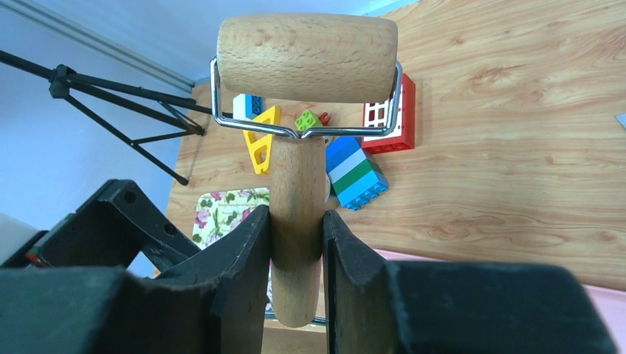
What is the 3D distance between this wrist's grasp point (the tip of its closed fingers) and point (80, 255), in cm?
12.6

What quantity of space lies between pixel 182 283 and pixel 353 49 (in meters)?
0.080

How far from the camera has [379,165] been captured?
45.0 centimetres

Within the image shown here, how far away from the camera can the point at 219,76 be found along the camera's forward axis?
112 millimetres

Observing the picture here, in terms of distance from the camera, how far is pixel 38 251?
15.6 centimetres

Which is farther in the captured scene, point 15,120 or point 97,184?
point 97,184

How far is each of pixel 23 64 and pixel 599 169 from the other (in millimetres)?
802

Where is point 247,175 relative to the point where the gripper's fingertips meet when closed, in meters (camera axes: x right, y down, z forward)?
(-0.119, -0.018, 0.488)

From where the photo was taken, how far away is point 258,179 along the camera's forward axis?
613 millimetres

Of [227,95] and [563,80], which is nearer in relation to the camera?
[563,80]

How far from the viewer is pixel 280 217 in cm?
12.6

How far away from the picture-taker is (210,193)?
68.5cm

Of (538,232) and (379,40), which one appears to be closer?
(379,40)

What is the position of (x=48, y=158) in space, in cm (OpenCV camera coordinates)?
(-56.9, -3.7, 68.2)

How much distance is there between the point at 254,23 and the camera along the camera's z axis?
101mm

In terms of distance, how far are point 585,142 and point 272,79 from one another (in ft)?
1.148

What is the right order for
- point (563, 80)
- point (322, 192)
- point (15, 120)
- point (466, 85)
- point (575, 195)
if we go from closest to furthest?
point (322, 192)
point (575, 195)
point (563, 80)
point (466, 85)
point (15, 120)

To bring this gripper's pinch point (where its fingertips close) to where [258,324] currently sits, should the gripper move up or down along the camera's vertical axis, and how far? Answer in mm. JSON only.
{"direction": "down", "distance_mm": 33}

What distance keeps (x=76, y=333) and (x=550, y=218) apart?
385 mm

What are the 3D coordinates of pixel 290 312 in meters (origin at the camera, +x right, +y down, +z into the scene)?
(-0.008, 0.059, 0.136)

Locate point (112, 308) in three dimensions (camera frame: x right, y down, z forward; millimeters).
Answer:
(-23, 15, 36)

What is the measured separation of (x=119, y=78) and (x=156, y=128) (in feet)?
0.485

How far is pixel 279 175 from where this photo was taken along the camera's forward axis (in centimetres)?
12.3

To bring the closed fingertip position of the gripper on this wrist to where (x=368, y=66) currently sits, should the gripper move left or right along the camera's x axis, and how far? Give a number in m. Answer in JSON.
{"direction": "right", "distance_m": 0.024}

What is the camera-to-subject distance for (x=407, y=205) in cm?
40.9

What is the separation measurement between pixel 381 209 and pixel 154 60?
2.378 ft

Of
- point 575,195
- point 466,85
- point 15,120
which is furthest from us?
point 15,120
